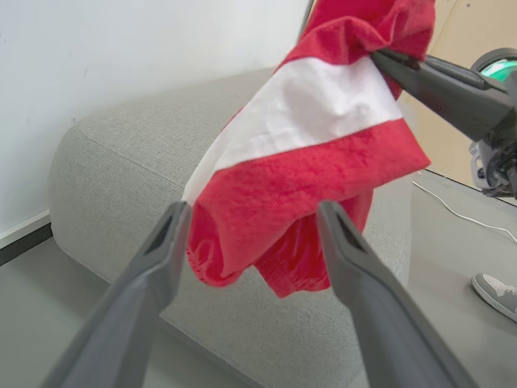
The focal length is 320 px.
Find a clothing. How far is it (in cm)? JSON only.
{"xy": [315, 143], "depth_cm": 14.9}
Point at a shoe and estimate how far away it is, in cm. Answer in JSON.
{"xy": [502, 295], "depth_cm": 84.1}
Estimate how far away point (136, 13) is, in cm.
64.8
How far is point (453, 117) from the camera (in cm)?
17.8
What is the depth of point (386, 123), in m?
0.152
